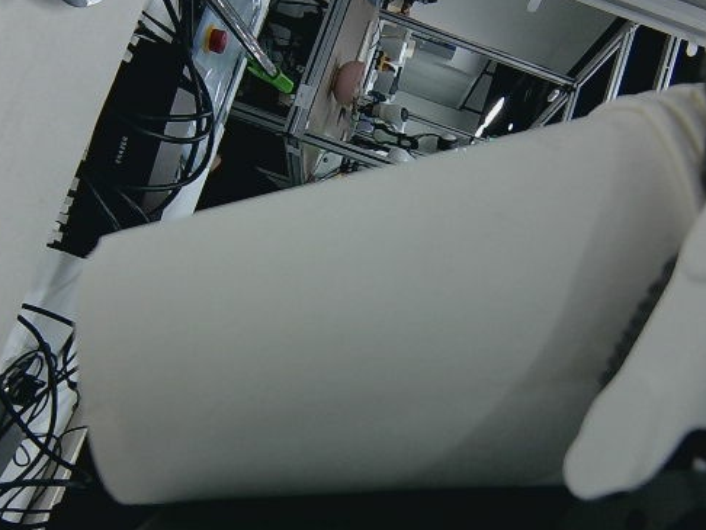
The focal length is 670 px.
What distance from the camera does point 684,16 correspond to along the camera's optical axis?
0.525m

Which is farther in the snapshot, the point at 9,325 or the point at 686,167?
the point at 9,325

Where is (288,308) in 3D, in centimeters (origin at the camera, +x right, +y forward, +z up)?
(-1.0, 10.7, -0.7)

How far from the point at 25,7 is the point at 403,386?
0.355m

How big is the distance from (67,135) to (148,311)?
0.390 meters

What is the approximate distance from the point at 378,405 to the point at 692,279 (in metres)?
0.049

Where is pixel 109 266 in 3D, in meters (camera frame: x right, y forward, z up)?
(-0.043, 0.121, 0.000)

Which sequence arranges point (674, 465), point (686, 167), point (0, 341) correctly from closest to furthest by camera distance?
point (674, 465) → point (686, 167) → point (0, 341)

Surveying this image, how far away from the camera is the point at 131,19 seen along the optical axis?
50.1cm

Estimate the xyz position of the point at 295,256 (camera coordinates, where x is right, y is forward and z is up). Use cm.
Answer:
(-0.9, 11.0, 0.1)

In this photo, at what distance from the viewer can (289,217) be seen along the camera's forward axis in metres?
0.115

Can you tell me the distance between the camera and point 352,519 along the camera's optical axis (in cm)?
10.7

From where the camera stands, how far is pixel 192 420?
0.361 feet

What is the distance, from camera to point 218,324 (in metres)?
0.109

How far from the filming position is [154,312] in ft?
0.372

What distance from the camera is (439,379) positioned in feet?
0.332

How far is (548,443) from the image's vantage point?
0.103 metres

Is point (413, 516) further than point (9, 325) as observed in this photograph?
No

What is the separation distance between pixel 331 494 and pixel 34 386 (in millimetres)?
643

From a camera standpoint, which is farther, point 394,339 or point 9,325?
point 9,325

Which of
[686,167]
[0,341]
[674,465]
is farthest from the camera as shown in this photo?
[0,341]

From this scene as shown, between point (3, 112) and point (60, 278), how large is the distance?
14.93 inches

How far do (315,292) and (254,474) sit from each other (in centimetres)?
3.4
